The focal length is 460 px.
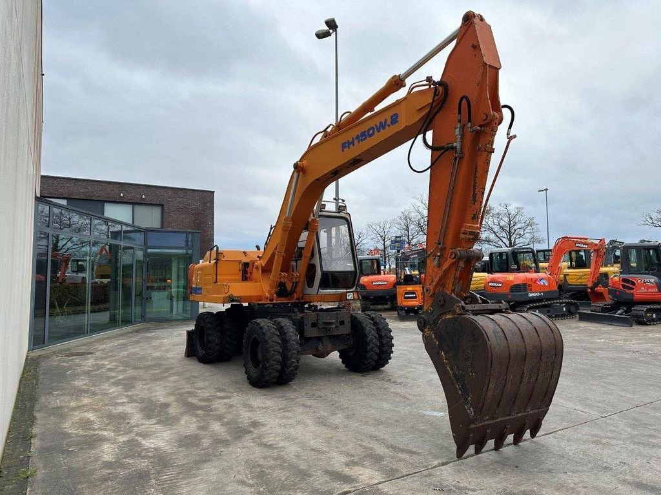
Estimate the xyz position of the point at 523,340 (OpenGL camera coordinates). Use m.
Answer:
(1.68, -0.81, -4.02)

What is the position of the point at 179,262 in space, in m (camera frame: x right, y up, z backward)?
(-5.75, -0.58, -17.53)

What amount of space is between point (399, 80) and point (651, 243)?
47.5ft

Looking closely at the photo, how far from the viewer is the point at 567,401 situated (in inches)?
240

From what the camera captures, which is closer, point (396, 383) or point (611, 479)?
point (611, 479)

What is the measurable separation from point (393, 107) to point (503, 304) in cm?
252

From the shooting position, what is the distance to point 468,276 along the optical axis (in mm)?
4539

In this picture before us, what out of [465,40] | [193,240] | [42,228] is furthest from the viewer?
[193,240]

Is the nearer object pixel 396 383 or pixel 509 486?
pixel 509 486

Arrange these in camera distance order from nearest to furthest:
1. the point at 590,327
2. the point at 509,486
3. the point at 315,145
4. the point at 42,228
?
1. the point at 509,486
2. the point at 315,145
3. the point at 42,228
4. the point at 590,327

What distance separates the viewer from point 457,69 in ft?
15.4

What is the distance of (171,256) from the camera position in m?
17.3

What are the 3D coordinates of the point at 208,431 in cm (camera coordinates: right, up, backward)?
(-136, -205, -512)

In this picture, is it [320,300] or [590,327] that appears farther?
[590,327]

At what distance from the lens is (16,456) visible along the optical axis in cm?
448

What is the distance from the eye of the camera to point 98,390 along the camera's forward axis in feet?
23.2

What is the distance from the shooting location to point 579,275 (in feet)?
64.9

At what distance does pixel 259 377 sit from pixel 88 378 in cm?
324

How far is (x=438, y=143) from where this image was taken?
482 centimetres

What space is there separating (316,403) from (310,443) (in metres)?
1.46

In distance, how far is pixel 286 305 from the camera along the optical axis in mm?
8242

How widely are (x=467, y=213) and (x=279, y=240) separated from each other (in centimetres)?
406

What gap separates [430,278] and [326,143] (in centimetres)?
300
